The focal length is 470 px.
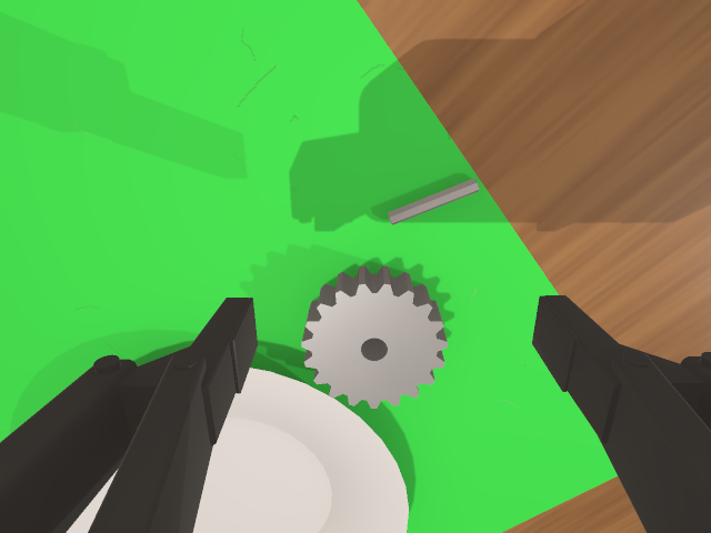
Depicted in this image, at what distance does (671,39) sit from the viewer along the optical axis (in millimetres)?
153

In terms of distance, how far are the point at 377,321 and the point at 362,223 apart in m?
0.037

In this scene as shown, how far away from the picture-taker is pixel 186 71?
0.524 feet

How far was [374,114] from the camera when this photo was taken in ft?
0.538

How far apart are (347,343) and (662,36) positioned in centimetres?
14.9

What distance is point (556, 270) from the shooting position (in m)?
0.185

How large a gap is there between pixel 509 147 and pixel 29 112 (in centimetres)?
16.9

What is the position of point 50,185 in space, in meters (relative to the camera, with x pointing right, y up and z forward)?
(-0.114, 0.030, 0.176)

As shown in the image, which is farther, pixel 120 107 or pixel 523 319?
pixel 523 319

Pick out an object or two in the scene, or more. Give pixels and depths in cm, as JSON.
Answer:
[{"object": "gear", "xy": [373, 319], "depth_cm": 17.5}, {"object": "plate", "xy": [293, 468], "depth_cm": 22.1}]

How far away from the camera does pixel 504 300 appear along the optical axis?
0.190m

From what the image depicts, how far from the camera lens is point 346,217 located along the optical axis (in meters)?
0.178

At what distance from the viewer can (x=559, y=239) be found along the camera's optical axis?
0.180m

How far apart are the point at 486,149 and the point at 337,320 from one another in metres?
0.082

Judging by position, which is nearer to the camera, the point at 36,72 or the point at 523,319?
the point at 36,72

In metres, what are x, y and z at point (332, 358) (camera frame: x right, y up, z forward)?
(-0.009, -0.035, 0.182)

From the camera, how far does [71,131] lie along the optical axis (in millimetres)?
168
